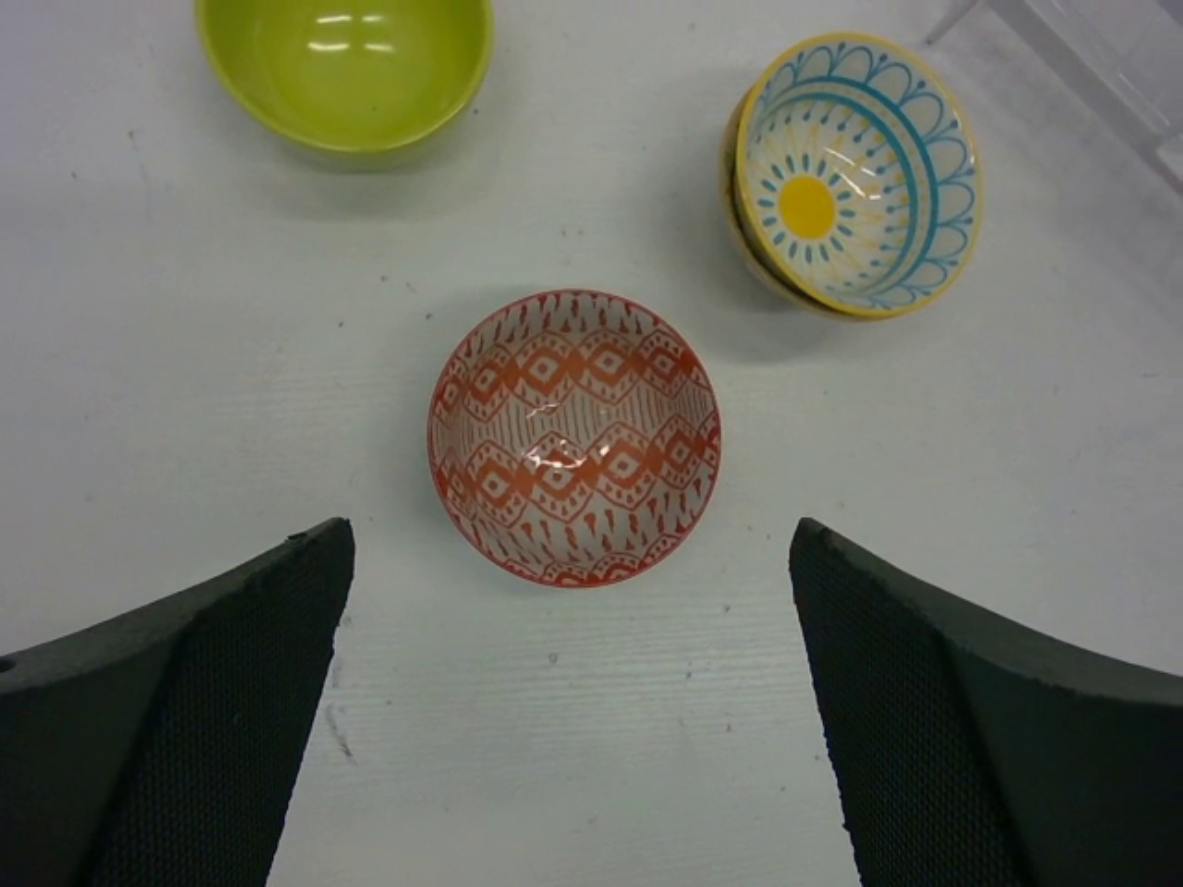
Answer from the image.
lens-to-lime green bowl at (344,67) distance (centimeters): 31.3
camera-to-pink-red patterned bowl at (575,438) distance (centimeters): 32.9
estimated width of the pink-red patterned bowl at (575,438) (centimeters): 11.6
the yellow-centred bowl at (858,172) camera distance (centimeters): 34.9
